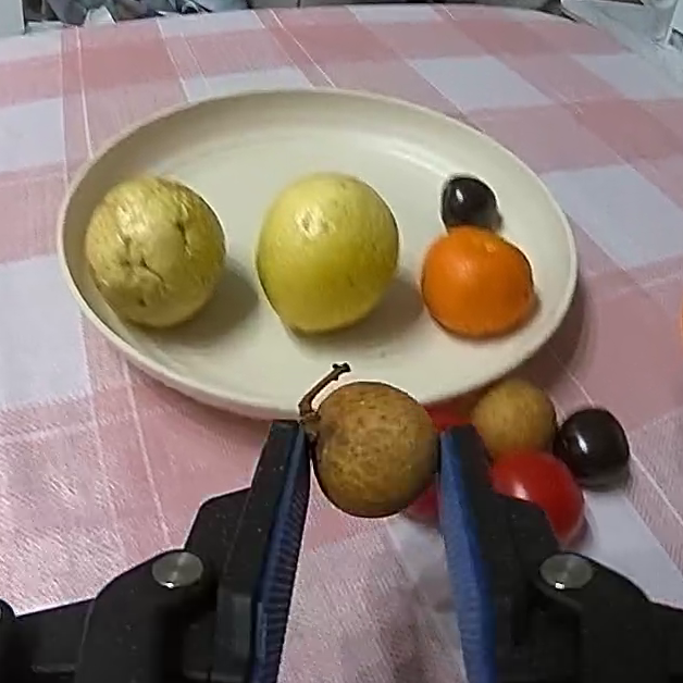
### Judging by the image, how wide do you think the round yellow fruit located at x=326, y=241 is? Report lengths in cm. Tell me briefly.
Looks like 4.6 centimetres.

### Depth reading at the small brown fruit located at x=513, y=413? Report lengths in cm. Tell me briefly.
Looks like 18.8 centimetres.

